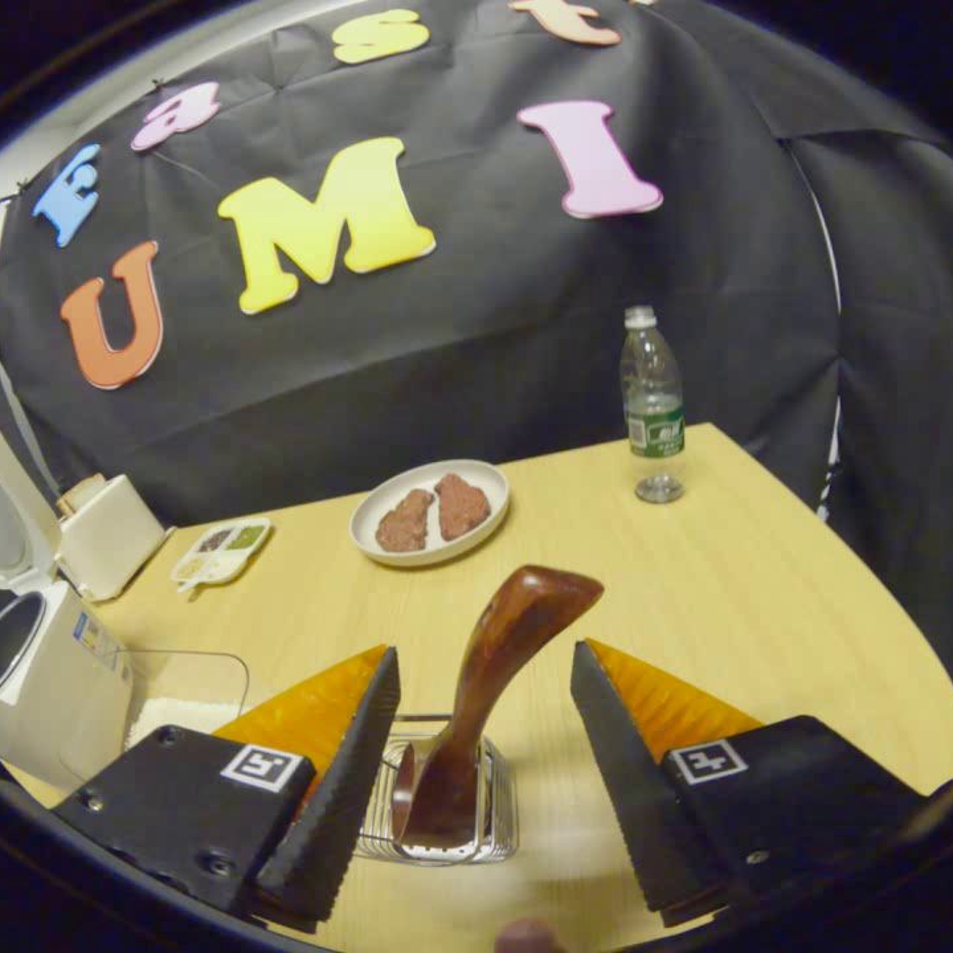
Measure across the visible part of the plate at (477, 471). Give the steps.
Real size ≈ 20.2 cm
Edges: (352, 540), (509, 487)
Apparent size = √((509 - 352)² + (540 - 487)²) = 166 px
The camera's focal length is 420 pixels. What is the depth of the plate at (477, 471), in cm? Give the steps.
Distance = focal length × real size / apparent size = 420 × 20.2 / 166 = 51.1 cm
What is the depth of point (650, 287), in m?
0.569
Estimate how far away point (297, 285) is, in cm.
57.6
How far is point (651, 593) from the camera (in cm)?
31.7
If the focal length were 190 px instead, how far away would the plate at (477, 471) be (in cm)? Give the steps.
Distance = focal length × real size / apparent size = 190 × 20.2 / 166 = 23.1 cm
